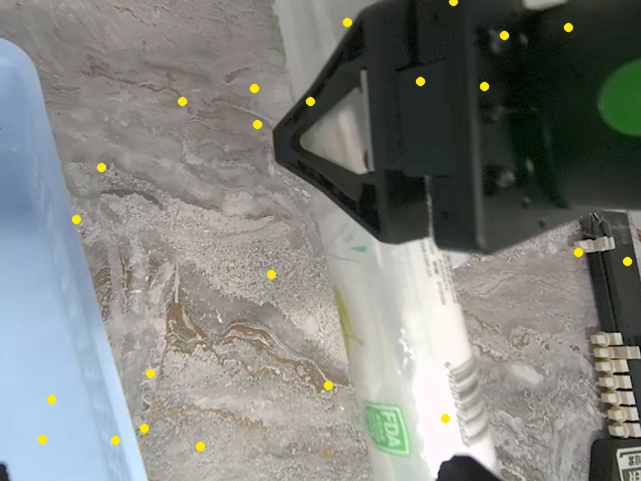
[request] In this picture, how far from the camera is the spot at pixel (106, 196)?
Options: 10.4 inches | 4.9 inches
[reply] 10.4 inches
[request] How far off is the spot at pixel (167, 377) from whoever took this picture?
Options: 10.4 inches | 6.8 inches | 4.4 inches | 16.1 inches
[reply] 10.4 inches
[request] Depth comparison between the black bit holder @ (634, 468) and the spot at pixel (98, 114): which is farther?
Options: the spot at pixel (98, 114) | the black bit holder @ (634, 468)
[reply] the black bit holder @ (634, 468)
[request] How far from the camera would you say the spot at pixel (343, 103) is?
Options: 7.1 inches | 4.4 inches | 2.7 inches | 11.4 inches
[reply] 7.1 inches
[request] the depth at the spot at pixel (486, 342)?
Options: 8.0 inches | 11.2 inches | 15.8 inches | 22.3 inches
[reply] 15.8 inches
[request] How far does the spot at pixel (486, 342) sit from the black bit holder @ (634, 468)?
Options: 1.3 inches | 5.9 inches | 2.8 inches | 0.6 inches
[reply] 5.9 inches
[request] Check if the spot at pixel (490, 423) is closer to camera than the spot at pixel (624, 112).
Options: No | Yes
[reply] No
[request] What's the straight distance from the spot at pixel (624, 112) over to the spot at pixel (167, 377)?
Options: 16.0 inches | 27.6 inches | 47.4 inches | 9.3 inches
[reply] 9.3 inches
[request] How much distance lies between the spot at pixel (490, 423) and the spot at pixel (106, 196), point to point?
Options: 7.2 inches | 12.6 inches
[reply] 12.6 inches
